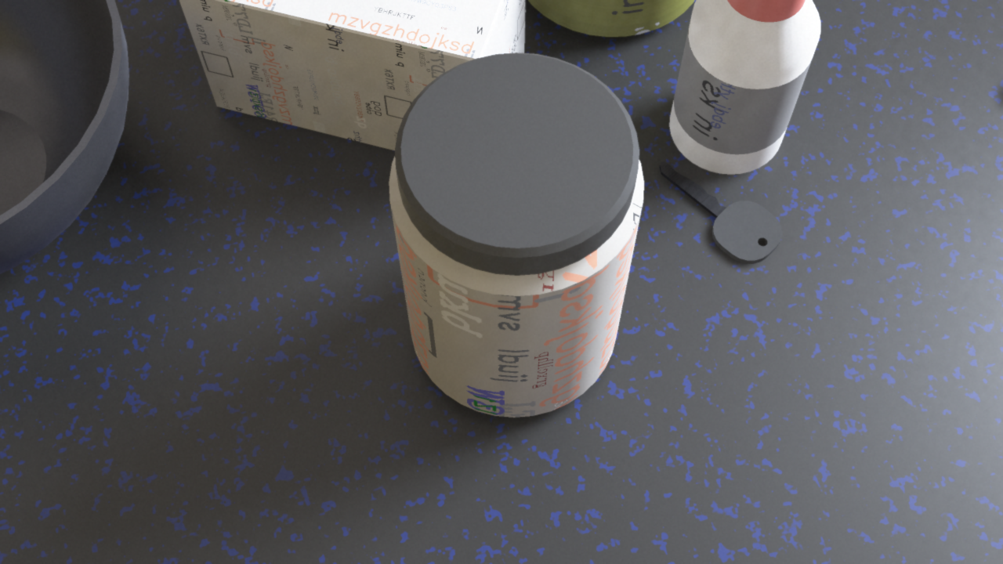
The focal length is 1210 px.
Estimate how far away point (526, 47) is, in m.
0.536
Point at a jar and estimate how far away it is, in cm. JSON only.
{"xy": [515, 229], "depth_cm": 34.8}
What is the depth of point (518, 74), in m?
0.374
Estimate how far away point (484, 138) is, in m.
0.363
